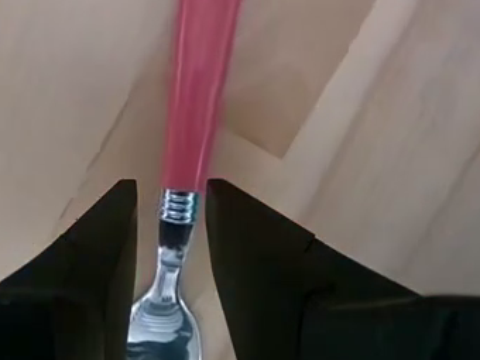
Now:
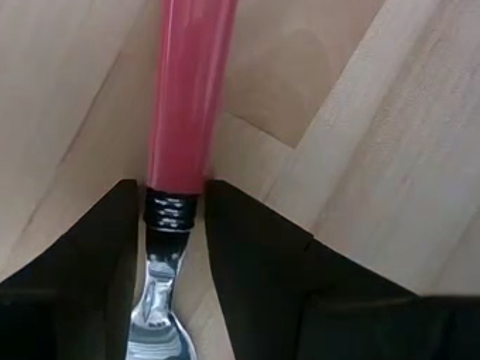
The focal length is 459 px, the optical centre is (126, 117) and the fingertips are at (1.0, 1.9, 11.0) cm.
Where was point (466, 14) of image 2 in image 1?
[416, 54]
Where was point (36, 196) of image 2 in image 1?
[69, 192]
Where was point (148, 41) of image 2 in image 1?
[163, 70]
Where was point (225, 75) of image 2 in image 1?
[225, 98]
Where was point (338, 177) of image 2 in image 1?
[317, 181]
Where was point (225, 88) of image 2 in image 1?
[224, 106]
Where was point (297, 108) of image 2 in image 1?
[283, 125]
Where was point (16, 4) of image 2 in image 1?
[57, 39]
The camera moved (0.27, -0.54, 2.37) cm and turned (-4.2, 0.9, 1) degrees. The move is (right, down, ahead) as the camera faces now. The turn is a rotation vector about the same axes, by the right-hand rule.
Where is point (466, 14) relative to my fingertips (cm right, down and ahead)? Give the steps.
Same point in image 1: (416, 54)
Lens distortion: small
Without the rotation = (416, 54) rotated by (4.2, -0.9, -1) degrees = (408, 15)
Disparity in x = 408 − 466 = -58 px
Pixels from centre = 408 − 126 = 282 px
Depth = (focal length × move right − pixels from centre × move ahead) ÷ disparity = (459 × 0.27 − 282 × 2.37) ÷ (-58) = (123.93 − 668.34) ÷ (-58) = -544.41 ÷ (-58) = 9.4 cm
Right of the camera = (x − centre x) × depth ÷ focal length = (466 − 126) × 9.4 ÷ 459 = 7.0 cm
Down from the camera = (y − centre y) × depth ÷ focal length = (14 − 117) × 9.4 ÷ 459 = -2.1 cm
Offset = (right, down, depth) − fingertips = (7.0, -2.1, 9.4) − (1.0, 1.9, 11.0) = (6.0, -4.0, -1.6) cm
If I closed now, would that point be between the fingertips? no
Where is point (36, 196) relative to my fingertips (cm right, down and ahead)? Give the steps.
Same point in image 1: (69, 192)
Lens distortion: small
Without the rotation = (69, 192) rotated by (4.2, -0.9, -1) degrees = (63, 159)
Disparity in y = 159 − 196 = -37 px
Pixels from centre = 159 − 117 = 42 px
Depth = (focal length × move down − pixels from centre × move ahead) ÷ disparity = (459 × (-0.54) − 42 × 2.37) ÷ (-37) = (-247.86 − 99.54) ÷ (-37) = -347.4 ÷ (-37) = 9.4 cm
Right of the camera = (x − centre x) × depth ÷ focal length = (36 − 126) × 9.4 ÷ 459 = -1.8 cm
Down from the camera = (y − centre y) × depth ÷ focal length = (196 − 117) × 9.4 ÷ 459 = 1.6 cm
Offset = (right, down, depth) − fingertips = (-1.8, 1.6, 9.4) − (1.0, 1.9, 11.0) = (-2.8, -0.3, -1.6) cm
If I closed now, would that point be between the fingertips? maybe
